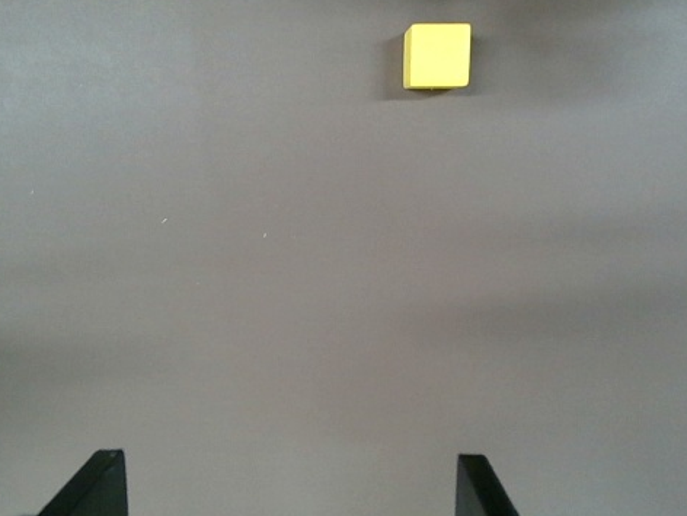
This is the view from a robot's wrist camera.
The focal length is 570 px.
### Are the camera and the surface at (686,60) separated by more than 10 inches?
yes

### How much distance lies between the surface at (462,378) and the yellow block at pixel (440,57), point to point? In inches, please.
12.6 inches

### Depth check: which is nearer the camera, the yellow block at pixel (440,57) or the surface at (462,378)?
the yellow block at pixel (440,57)

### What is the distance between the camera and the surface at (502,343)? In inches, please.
22.9 inches

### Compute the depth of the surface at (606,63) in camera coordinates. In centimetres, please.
52.3 centimetres

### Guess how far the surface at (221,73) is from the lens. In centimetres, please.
52.1 centimetres

